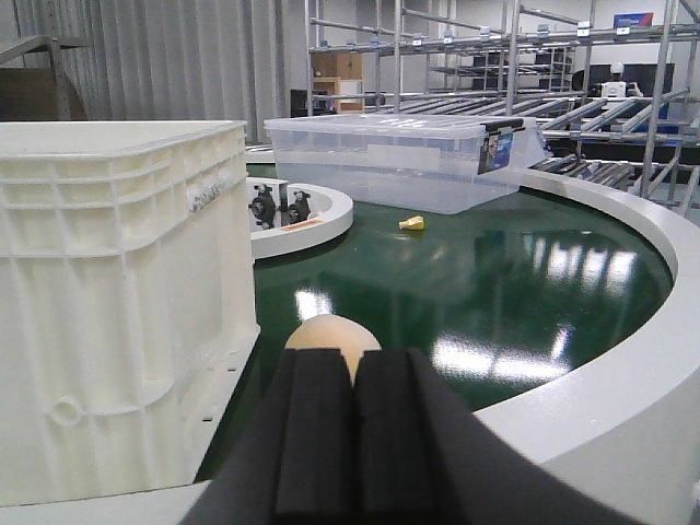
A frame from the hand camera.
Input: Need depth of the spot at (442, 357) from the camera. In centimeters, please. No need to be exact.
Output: 52 cm
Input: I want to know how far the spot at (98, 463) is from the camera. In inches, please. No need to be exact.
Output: 12 in
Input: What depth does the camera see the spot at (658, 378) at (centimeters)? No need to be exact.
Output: 38 cm
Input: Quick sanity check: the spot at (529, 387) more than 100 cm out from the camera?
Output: no
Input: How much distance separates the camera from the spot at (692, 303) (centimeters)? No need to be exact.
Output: 51 cm
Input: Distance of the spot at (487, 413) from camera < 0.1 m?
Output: no
